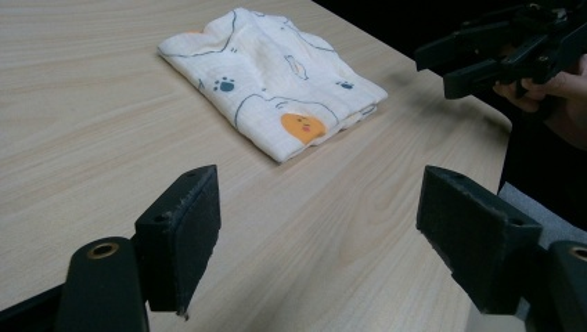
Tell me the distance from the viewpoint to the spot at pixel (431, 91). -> Approximately 35.9cm.
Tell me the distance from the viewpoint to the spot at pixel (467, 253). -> Approximately 7.6cm.
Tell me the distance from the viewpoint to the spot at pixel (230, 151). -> Approximately 18.7cm.
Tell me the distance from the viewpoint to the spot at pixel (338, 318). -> Approximately 13.5cm.
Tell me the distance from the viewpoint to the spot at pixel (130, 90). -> Approximately 19.9cm.
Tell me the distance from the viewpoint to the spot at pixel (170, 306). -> Approximately 6.8cm.
